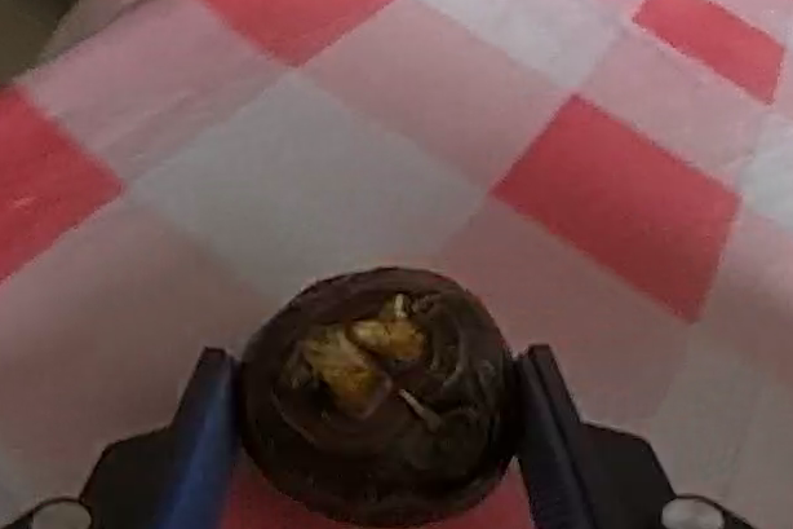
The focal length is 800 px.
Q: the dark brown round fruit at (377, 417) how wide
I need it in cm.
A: 3.8 cm.
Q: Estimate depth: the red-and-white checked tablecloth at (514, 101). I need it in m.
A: 0.210 m.
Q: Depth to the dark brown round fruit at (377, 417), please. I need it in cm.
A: 10.1 cm.
